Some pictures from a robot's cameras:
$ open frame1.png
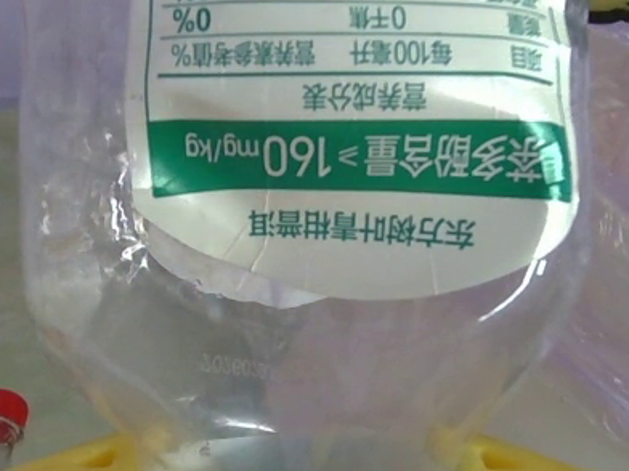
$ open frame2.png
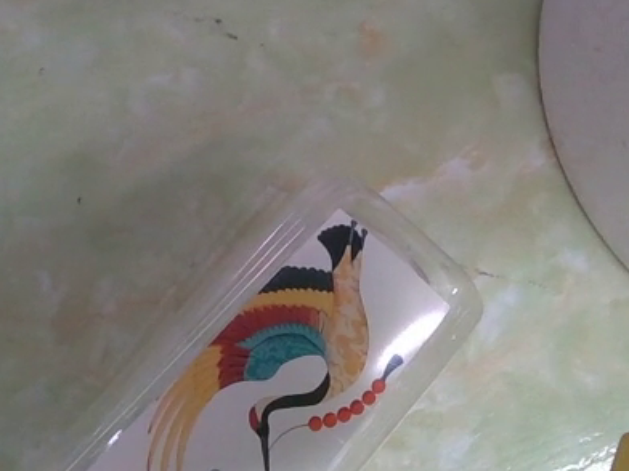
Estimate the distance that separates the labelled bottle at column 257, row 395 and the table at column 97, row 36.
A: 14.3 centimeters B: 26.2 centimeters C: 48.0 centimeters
A
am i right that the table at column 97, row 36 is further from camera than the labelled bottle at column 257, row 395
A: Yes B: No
A
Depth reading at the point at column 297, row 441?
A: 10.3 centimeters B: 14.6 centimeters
B
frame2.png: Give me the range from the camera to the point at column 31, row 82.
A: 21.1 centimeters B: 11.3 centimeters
A
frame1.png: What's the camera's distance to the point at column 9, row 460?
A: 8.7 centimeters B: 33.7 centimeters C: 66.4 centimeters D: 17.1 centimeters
B
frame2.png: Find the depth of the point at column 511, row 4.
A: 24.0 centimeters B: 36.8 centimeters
A
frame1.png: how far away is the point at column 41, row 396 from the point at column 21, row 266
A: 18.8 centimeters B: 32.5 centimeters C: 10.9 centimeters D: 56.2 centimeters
C
